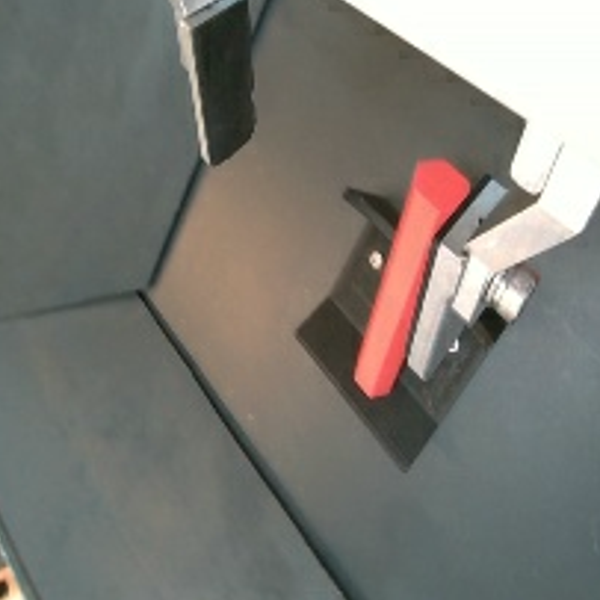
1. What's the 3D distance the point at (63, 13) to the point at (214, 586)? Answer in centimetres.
Roughly 39.4 cm in a straight line.
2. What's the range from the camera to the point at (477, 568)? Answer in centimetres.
Depth: 35.4 cm.
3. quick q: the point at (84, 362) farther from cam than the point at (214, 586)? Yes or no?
Yes.
